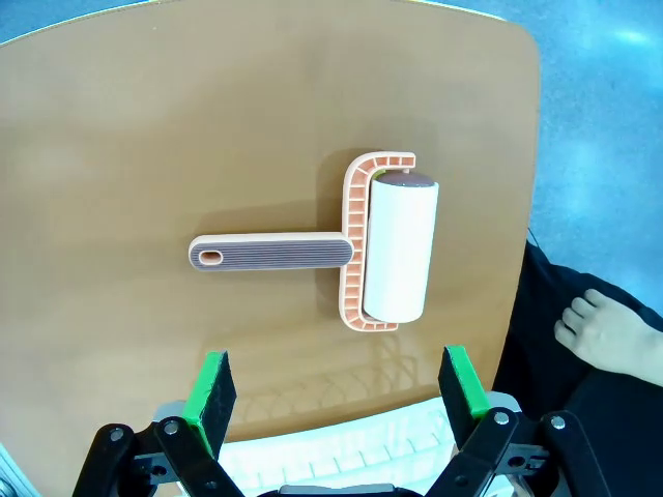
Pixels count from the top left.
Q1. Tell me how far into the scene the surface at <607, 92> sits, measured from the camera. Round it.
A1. ~118 cm

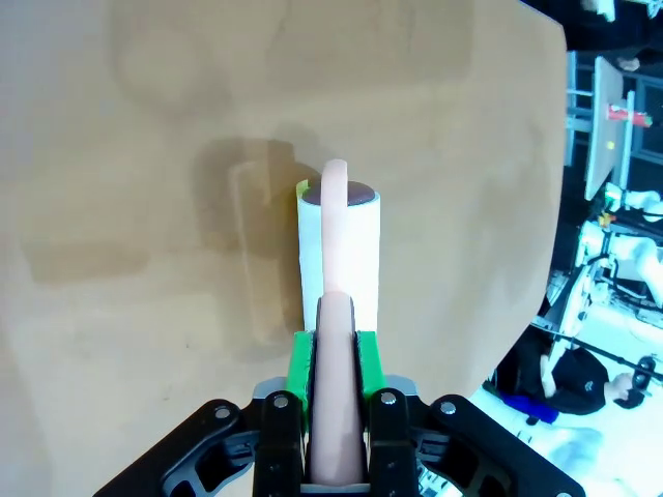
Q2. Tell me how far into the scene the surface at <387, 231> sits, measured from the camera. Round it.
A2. ~28 cm

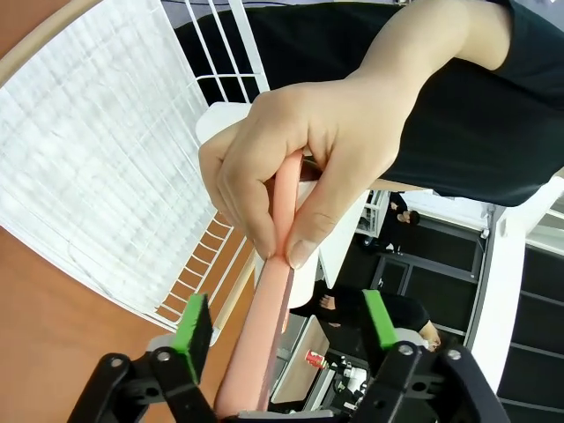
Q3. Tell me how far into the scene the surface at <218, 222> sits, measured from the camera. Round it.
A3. ~61 cm

